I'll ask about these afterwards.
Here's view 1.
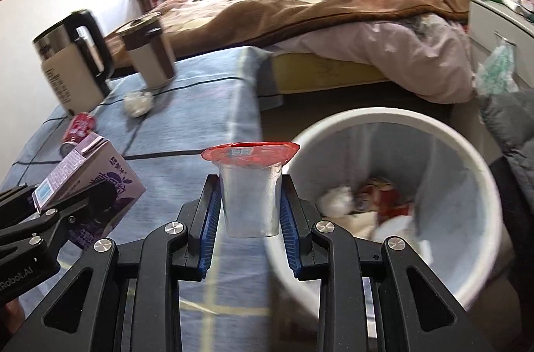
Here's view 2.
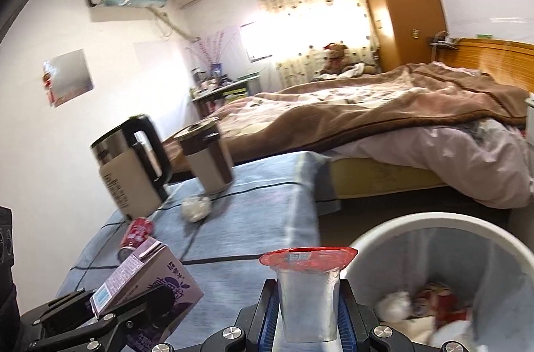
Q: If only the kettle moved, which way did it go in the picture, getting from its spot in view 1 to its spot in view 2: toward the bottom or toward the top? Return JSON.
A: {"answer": "toward the bottom"}
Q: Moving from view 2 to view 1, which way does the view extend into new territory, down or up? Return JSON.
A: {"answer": "down"}
